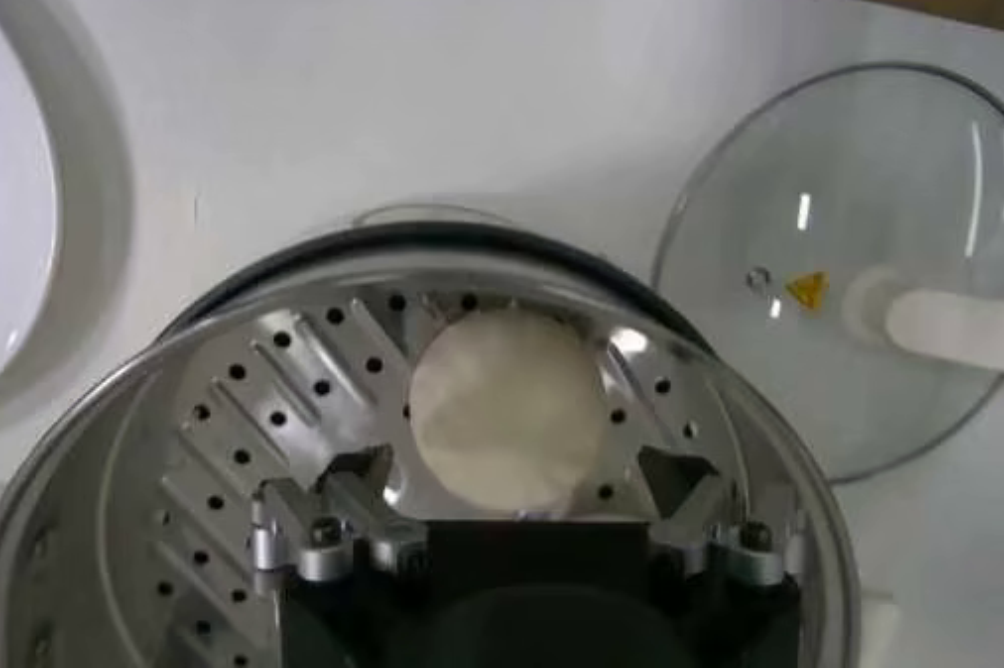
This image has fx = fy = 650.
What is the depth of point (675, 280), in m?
0.425
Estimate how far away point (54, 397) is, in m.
0.399
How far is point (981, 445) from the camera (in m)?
0.488
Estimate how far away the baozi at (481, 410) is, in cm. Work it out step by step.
Actual size ≈ 7.3 cm
Opposite edges: (409, 410), (608, 410)
Apparent size = 608 - 409 = 199 px
Depth = focal length · actual size / apparent size = 650 · 7.3 / 199 = 23.8 cm
